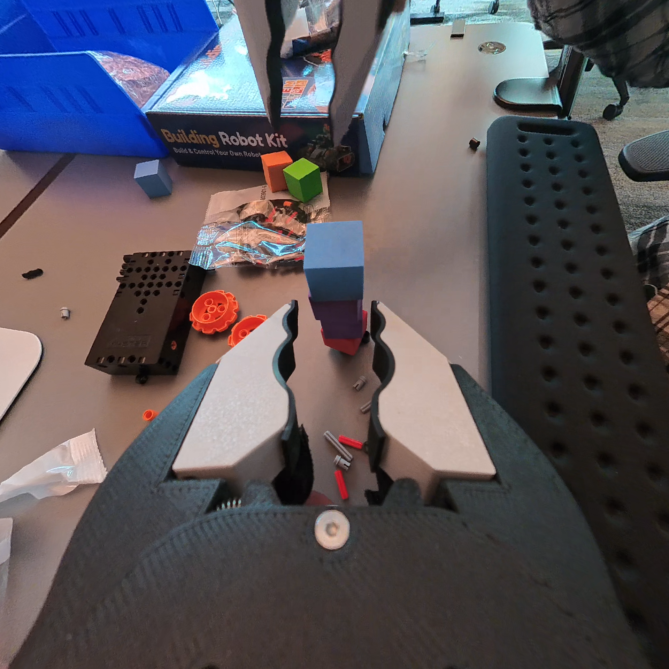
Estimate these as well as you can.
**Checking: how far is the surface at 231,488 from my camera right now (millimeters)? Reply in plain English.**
From the lens, the surface at 231,488 is about 63 millimeters away.

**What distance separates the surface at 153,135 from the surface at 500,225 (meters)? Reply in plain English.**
A straight line from the surface at 153,135 to the surface at 500,225 would be 0.380 meters long.

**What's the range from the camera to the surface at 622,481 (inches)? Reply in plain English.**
From the viewpoint of this photo, the surface at 622,481 is 5.7 inches away.

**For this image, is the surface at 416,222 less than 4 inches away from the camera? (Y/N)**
N

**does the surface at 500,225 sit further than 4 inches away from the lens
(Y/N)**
Y

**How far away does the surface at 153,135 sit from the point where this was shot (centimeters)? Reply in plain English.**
From the lens, the surface at 153,135 is about 32.0 centimeters away.

